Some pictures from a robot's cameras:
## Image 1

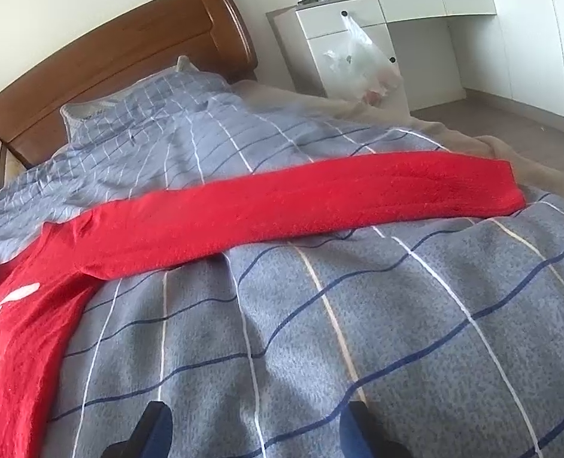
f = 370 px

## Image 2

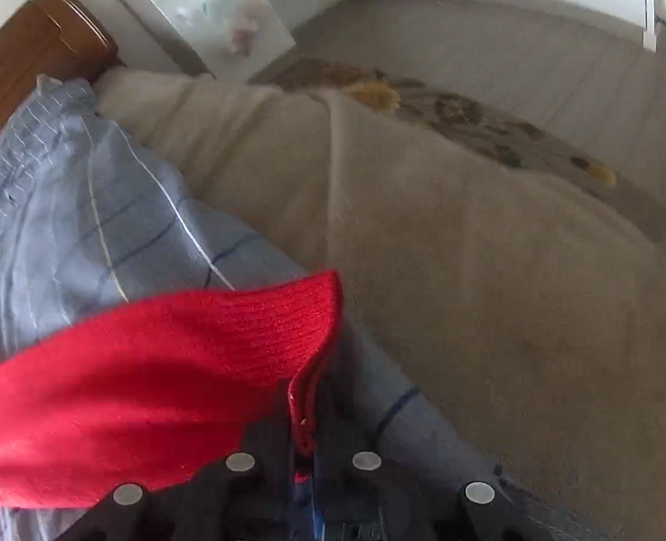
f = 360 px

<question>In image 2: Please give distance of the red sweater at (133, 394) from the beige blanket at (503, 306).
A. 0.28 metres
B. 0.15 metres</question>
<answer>B</answer>
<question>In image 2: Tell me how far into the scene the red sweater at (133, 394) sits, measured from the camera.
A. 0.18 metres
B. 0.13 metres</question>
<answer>B</answer>
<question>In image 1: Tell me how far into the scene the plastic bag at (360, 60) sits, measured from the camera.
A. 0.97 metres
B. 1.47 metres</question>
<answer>B</answer>
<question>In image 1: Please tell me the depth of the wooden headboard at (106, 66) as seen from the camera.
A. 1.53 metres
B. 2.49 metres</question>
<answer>A</answer>
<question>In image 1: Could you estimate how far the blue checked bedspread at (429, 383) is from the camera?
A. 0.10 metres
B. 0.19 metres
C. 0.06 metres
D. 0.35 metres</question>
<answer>A</answer>
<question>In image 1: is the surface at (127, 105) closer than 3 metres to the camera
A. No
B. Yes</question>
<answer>B</answer>
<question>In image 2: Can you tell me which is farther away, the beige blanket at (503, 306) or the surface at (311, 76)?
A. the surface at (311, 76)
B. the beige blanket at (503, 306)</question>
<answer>A</answer>
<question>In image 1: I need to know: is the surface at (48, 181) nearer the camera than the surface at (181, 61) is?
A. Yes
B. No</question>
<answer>A</answer>
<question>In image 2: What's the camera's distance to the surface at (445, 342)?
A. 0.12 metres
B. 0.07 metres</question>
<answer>A</answer>
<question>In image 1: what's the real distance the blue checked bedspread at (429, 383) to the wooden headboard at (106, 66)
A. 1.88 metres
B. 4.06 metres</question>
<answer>A</answer>
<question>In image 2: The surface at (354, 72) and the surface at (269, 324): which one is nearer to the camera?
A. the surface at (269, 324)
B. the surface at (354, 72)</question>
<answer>A</answer>
